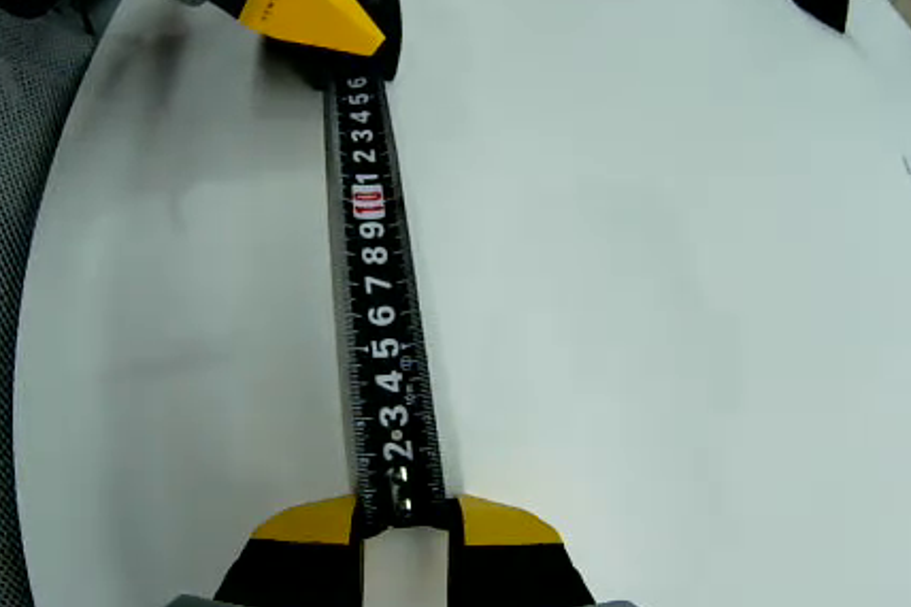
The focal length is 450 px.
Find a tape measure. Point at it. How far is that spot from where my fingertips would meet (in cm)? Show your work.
Where the fingertips would meet: at (422, 478), depth: about 12.5 cm
Tape measure: at (399, 478), depth: about 10.7 cm
Forward = object depth - fingertip depth = 10.7 - 12.5 = -1.8 cm
Right of the fingertips: about -0.7 cm
Down from the fingertips: about -0.9 cm
Distance = sqrt(forward^2 + right^2 + down^2) = sqrt((-1.8)^2 + (-0.7)^2 + (-0.9)^2) = 2.1 cm
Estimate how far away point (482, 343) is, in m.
0.146
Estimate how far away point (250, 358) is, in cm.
14.6
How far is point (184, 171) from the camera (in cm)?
17.7
